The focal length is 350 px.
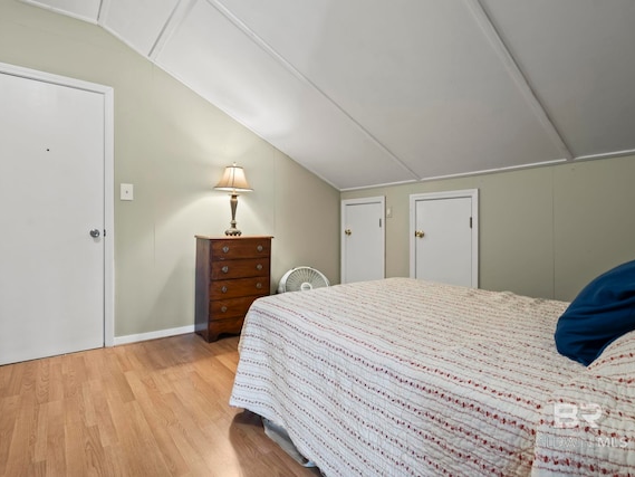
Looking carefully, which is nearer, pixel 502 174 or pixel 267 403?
pixel 267 403

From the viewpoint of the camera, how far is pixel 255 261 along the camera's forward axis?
2.95m

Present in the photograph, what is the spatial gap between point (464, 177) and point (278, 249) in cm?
186

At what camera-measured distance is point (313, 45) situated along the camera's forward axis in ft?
6.91

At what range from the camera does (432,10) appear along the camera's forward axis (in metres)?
1.70

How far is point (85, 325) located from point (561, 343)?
9.48ft

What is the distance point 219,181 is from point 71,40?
1.42m

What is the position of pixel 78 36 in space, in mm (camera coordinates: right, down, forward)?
(-1740, -1471, 2466)

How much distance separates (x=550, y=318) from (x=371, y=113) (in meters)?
1.76

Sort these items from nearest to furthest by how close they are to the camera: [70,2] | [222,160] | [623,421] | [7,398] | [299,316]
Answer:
[623,421] → [299,316] → [7,398] → [70,2] → [222,160]

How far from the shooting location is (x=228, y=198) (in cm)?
318

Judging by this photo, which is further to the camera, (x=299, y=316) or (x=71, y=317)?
(x=71, y=317)

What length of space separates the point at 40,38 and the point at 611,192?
3881mm

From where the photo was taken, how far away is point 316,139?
10.2 feet

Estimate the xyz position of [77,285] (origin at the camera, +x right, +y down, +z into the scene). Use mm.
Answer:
(-1765, 343, 2490)

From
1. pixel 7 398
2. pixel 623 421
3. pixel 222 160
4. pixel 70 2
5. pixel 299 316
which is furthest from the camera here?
pixel 222 160

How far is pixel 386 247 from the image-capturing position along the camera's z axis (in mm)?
3539

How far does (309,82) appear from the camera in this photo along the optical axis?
241 cm

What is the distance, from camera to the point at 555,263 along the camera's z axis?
2.42 meters

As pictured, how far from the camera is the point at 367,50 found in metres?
2.03

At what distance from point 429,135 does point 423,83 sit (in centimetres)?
52

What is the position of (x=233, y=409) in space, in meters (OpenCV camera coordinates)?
(-0.43, 0.88, 1.77)

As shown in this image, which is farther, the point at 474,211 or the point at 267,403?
the point at 474,211
